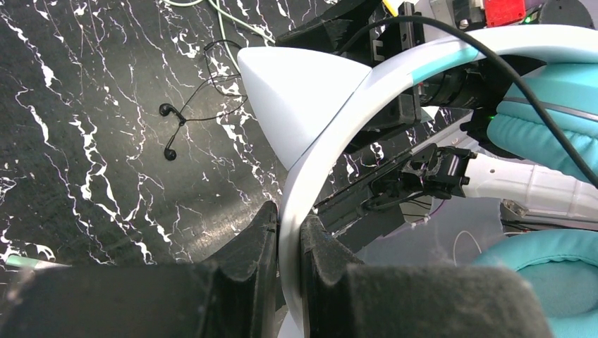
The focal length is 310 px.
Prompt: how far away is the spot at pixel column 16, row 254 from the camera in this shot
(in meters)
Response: 0.383

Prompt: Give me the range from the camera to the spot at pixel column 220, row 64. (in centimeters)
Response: 49.3

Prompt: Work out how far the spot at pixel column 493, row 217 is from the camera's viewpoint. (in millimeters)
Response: 749

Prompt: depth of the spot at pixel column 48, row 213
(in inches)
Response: 15.6

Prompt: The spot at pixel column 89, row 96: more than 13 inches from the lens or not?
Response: yes

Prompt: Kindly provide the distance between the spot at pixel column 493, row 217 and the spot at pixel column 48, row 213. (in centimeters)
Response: 89.3

